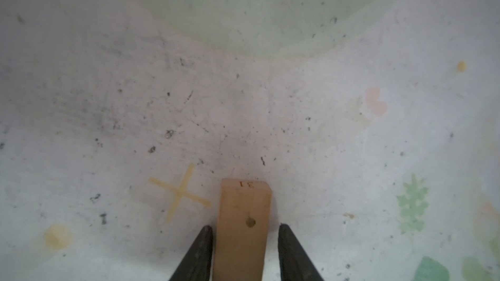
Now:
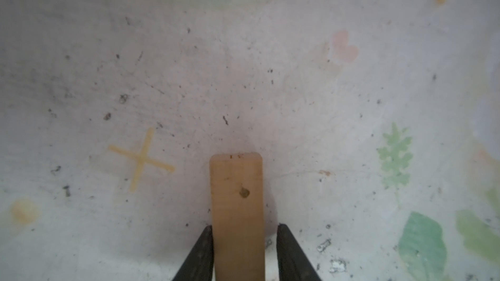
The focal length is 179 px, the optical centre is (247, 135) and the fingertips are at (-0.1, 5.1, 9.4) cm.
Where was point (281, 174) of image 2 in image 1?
[309, 214]
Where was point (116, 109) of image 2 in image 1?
[161, 143]
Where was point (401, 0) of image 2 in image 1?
[427, 65]
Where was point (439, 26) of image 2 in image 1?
[459, 91]
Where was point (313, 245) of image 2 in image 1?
out of view
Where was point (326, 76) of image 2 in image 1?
[358, 127]
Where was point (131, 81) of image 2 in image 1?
[179, 118]
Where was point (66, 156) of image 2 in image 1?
[107, 185]
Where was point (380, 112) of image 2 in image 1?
[402, 163]
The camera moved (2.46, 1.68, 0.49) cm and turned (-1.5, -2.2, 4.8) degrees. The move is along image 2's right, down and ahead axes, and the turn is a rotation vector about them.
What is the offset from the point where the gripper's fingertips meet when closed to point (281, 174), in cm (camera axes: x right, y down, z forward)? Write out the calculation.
Same point in image 1: (309, 214)
Lens distortion: small
Without the rotation = (309, 214) rotated by (1.5, 2.2, -4.8) degrees = (322, 204)
Shift in x = 322 − 281 = 41 px
Pixels from centre = 322 − 247 = 75 px
Depth = (focal length × move right − pixels from centre × move ahead) / shift = (179 × 2.46 − 75 × 0.49) / 41 = (440.34 − 36.75) / 41 = 403.59 / 41 = 9.8 cm
Right of the camera = (x − centre x) × depth / focal length = (281 − 247) × 9.8 / 179 = 1.9 cm
Down from the camera = (y − centre y) × depth / focal length = (174 − 135) × 9.8 / 179 = 2.1 cm
Offset = (right, down, depth) − fingertips = (1.9, 2.1, 9.8) − (-0.1, 5.1, 9.4) = (2.0, -3.0, 0.4) cm
Between the fingers? no
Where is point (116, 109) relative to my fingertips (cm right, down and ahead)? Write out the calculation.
Same point in image 1: (161, 143)
Lens distortion: small
Without the rotation = (161, 143) rotated by (1.5, 2.2, -4.8) degrees = (170, 145)
Shift in x = 170 − 116 = 54 px
Pixels from centre = 170 − 247 = -77 px
Depth = (focal length × move right − pixels from centre × move ahead) / shift = (179 × 2.46 − (-77) × 0.49) / 54 = (440.34 − (-37.73)) / 54 = 478.07 / 54 = 8.9 cm
Right of the camera = (x − centre x) × depth / focal length = (116 − 247) × 8.9 / 179 = -6.5 cm
Down from the camera = (y − centre y) × depth / focal length = (109 − 135) × 8.9 / 179 = -1.3 cm
Offset = (right, down, depth) − fingertips = (-6.5, -1.3, 8.9) − (-0.1, 5.1, 9.4) = (-6.4, -6.4, -0.5) cm
Between the fingers? no
